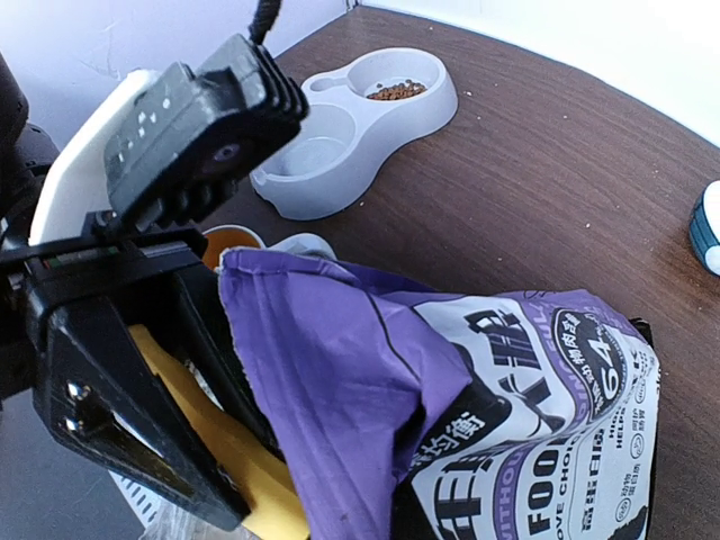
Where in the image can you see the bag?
(530, 416)

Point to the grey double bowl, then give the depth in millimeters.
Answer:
(433, 113), 440 millimeters

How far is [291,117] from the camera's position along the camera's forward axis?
0.09 m

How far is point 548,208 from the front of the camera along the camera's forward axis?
1.248ft

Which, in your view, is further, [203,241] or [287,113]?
[203,241]

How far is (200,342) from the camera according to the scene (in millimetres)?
118

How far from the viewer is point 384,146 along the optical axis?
1.419 ft

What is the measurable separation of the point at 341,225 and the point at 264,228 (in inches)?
3.56

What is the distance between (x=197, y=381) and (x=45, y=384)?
0.05 metres

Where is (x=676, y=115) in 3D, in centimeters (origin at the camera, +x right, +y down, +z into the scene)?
(48.5, -23.7, 42.3)

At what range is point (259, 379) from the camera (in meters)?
0.08

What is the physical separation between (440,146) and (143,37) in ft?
1.62

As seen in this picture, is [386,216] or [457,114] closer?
[386,216]

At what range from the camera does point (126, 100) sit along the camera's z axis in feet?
0.24

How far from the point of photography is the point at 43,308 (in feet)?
0.25

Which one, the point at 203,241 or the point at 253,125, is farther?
the point at 203,241

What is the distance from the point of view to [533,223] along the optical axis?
0.38 metres

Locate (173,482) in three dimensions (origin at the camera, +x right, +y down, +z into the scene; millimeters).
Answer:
(-61, 69, 98)

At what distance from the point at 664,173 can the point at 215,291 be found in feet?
1.71
